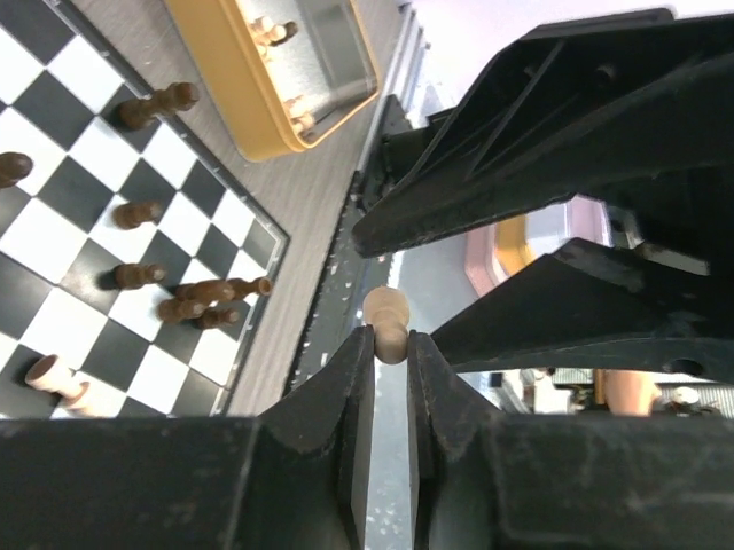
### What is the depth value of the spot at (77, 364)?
About 10.4 inches

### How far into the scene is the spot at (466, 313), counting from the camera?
About 6.8 inches

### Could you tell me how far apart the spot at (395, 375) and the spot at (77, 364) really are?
About 14.9 inches

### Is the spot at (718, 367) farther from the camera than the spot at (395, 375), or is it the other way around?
The spot at (395, 375)

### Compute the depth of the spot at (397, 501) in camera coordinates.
About 21.9 inches

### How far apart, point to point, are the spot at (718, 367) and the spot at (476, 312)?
About 2.8 inches

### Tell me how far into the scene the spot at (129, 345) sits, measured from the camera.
About 11.5 inches

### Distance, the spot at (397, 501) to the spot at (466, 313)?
About 17.9 inches

